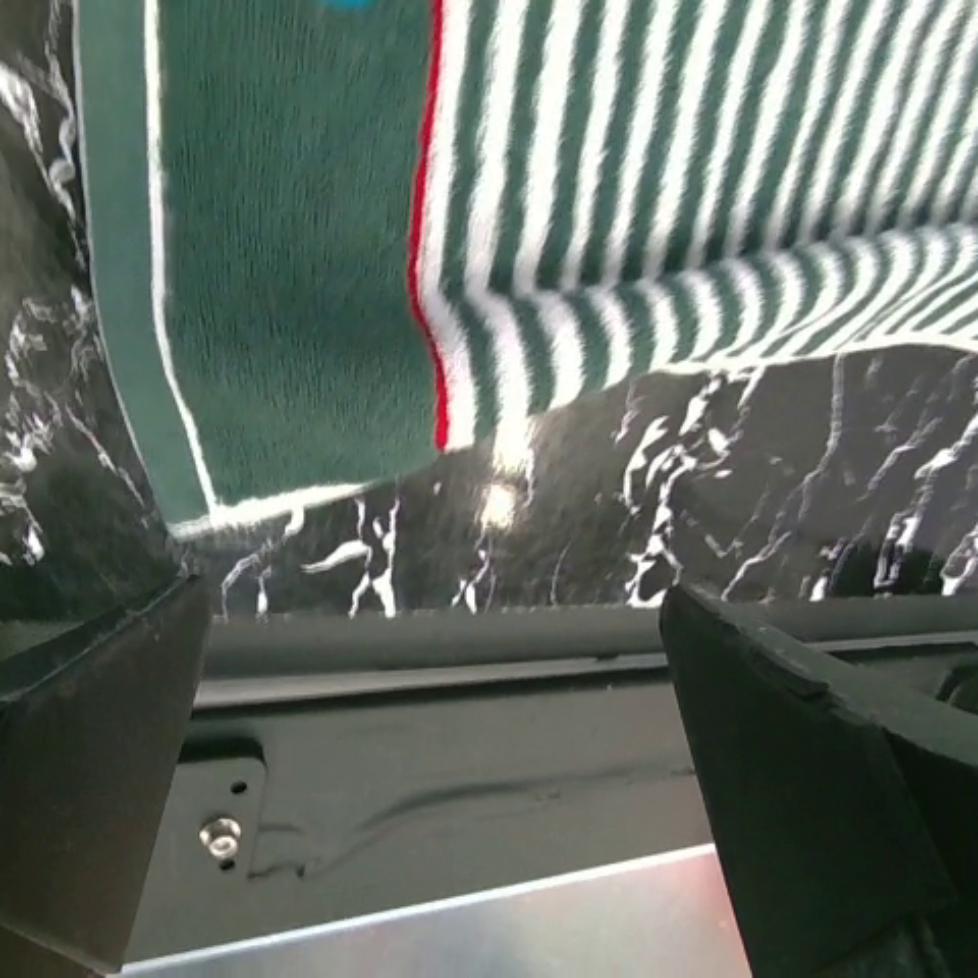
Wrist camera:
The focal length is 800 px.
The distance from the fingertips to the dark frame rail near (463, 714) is 7.6in.
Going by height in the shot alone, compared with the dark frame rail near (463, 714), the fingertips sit higher.
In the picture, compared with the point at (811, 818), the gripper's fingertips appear higher.
